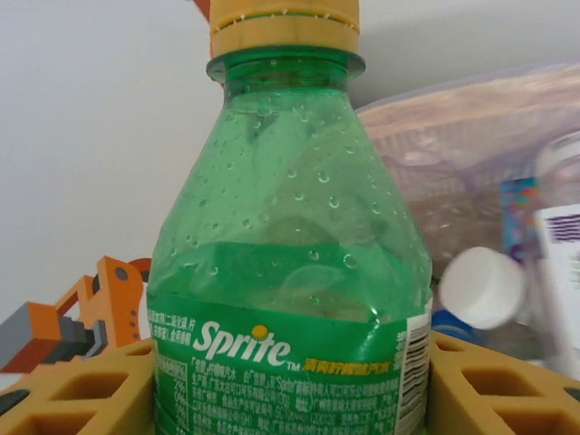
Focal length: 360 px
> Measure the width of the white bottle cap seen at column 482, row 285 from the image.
Roughly 41mm.
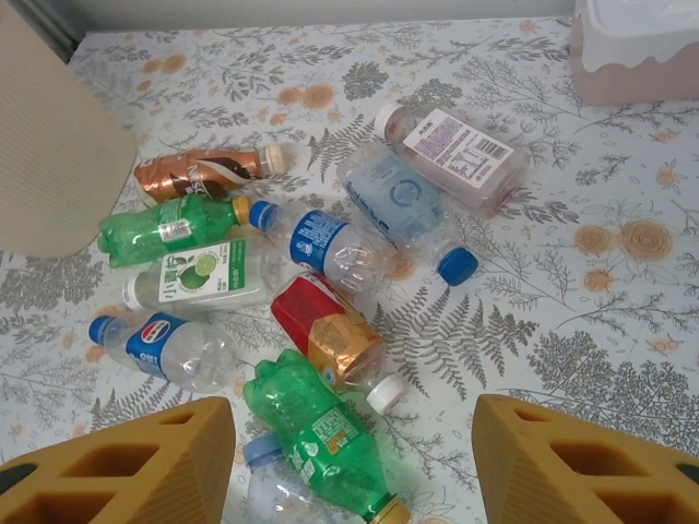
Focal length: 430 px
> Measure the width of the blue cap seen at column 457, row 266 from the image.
Roughly 32mm.
